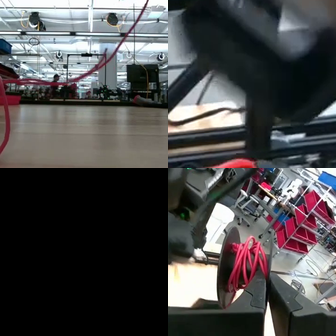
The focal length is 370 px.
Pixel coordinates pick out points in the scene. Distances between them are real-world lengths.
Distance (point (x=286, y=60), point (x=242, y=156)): 20 inches.
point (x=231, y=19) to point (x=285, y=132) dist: 22 inches.
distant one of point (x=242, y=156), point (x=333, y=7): Point (x=242, y=156).
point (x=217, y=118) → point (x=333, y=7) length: 24 inches.
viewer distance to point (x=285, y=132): 24 inches.
